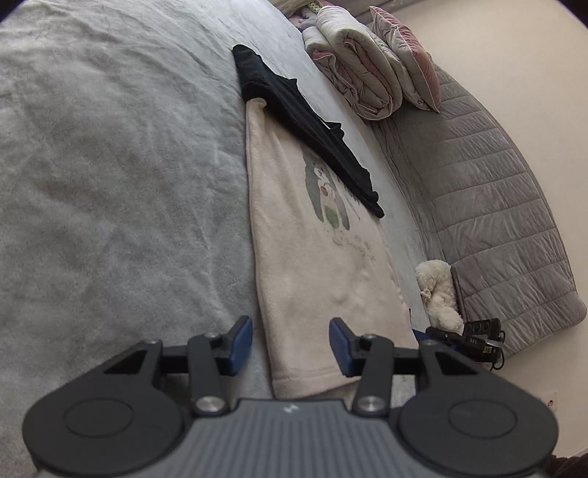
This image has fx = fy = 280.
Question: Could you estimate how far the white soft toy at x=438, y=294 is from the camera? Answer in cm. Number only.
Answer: 73.5

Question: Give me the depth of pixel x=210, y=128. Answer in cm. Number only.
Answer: 19.9

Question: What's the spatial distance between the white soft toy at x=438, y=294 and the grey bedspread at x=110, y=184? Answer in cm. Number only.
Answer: 83.2

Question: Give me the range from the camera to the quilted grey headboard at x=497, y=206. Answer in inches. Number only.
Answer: 34.4

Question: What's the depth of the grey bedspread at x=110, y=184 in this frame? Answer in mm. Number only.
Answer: 112

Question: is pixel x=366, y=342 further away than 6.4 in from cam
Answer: No

